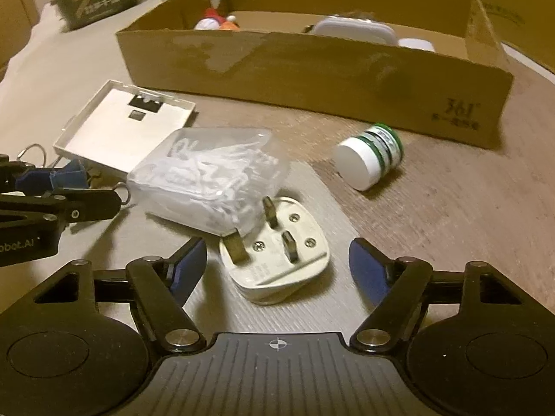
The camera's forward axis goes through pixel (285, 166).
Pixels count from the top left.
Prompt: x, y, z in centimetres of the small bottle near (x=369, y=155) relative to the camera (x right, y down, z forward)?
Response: (4.9, -0.5, 17.5)

